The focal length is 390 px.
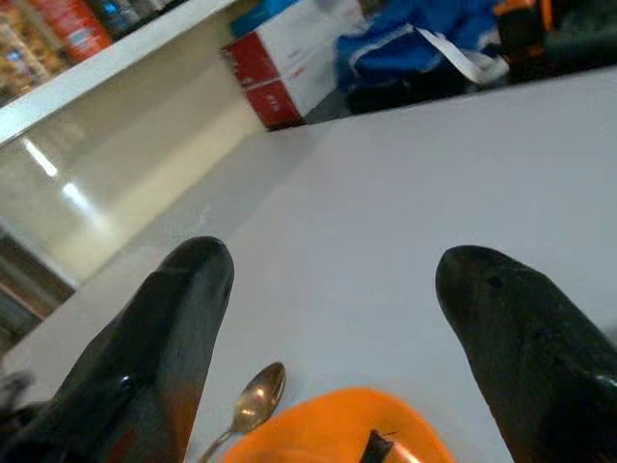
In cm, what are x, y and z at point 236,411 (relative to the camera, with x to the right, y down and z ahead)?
(-6.1, 15.8, 33.5)

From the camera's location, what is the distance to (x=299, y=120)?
89.0 centimetres

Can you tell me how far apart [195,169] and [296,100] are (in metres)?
0.282

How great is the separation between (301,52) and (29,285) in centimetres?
73.9

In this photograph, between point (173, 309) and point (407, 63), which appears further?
point (407, 63)

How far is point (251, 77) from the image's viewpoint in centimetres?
90.1

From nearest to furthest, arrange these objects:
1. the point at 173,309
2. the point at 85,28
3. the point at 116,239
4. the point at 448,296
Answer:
the point at 173,309 < the point at 448,296 < the point at 85,28 < the point at 116,239

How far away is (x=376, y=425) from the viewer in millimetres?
253

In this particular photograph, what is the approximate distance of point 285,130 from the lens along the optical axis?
34.44 inches

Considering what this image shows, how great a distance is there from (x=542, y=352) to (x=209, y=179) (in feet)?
2.881

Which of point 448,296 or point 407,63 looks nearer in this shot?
point 448,296

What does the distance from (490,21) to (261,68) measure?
0.460 metres

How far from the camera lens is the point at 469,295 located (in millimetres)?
86

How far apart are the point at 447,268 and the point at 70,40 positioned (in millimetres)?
771

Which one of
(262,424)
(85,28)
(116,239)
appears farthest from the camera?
(116,239)

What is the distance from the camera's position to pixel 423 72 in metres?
0.673

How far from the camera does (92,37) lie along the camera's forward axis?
654 mm

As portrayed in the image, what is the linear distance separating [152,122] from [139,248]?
276 mm

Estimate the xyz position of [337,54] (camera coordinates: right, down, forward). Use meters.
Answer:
(0.060, -0.347, 0.780)

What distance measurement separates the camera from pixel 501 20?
581 millimetres

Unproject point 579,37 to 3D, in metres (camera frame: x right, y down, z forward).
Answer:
(0.352, -0.247, 0.504)

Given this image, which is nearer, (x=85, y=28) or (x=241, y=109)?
(x=85, y=28)

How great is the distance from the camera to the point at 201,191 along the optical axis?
2.827ft
